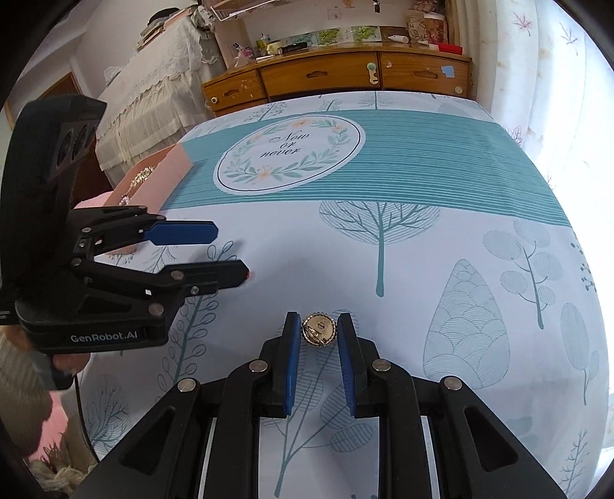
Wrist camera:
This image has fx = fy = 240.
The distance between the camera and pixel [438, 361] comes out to 11.4 centimetres.
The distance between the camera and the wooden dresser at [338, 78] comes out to 71.4 centimetres.
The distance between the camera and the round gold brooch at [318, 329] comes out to 12.7 centimetres.
